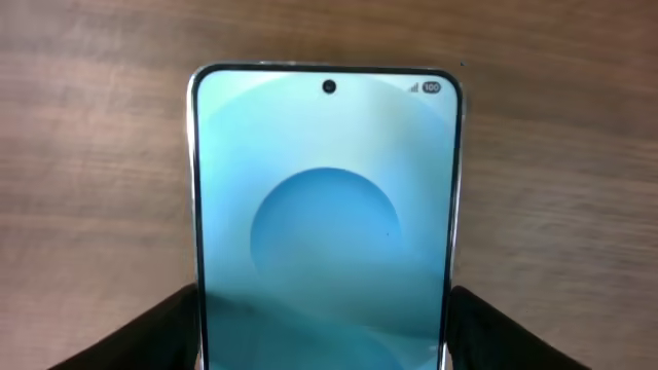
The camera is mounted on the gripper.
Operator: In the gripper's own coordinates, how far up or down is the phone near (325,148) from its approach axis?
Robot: Move the gripper 45 mm up.
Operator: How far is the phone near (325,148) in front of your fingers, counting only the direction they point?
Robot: Something like 6 mm.
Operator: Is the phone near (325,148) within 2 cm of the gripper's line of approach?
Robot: no
